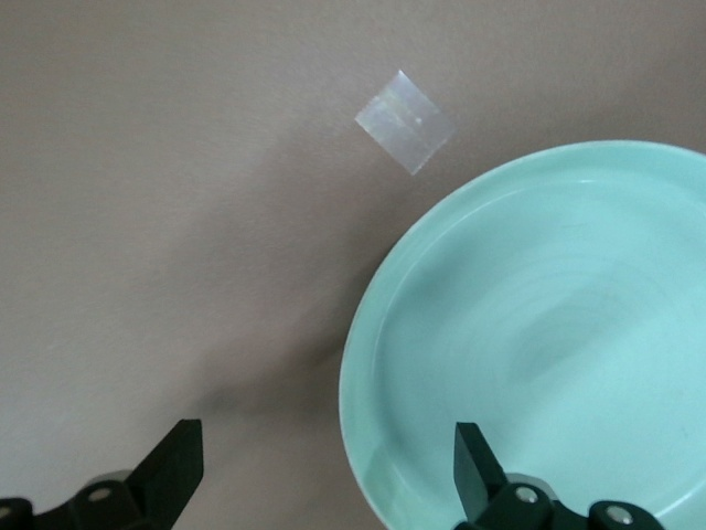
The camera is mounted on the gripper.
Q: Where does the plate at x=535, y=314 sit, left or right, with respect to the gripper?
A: right
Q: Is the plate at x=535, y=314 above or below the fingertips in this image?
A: above
